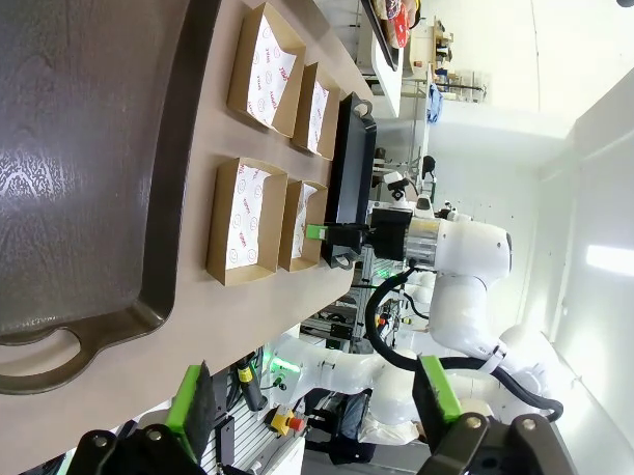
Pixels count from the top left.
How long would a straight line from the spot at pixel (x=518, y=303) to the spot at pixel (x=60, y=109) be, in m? 5.40
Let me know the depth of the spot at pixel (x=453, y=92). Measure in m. 4.25
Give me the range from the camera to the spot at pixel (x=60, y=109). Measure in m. 0.21
